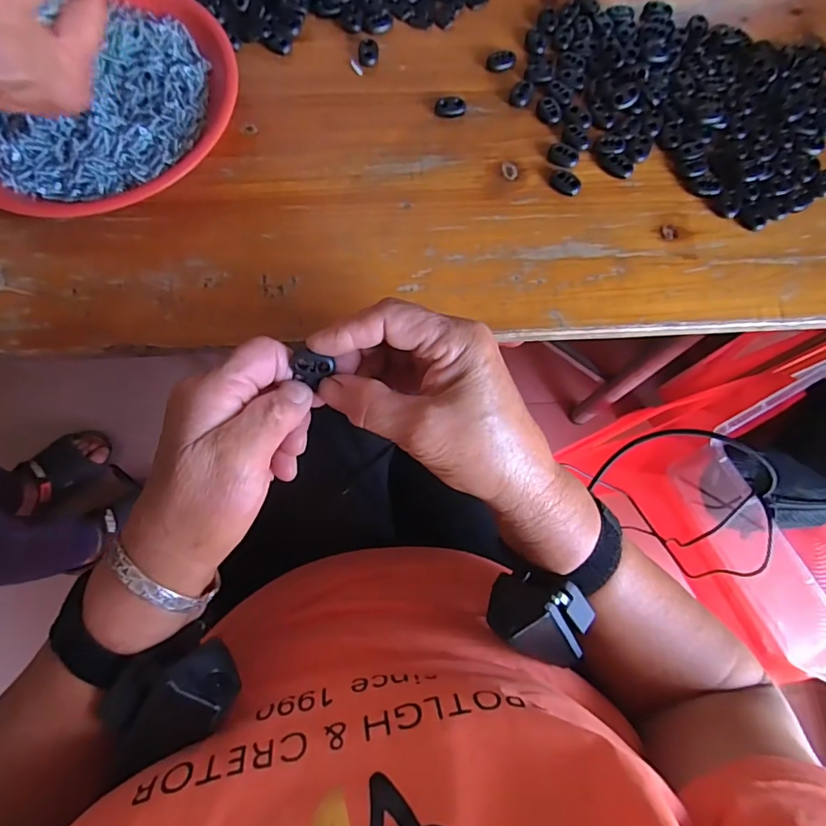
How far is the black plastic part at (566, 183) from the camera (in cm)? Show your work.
Endpoints: (548, 183), (581, 183)
True size: about 2.3 cm
Size in pixels = 581 - 548 = 33 px
Focal length: about 510 px
Depth = focal length * true size / size in pixels = 510 * 2.3 / 33 = 35.5 cm
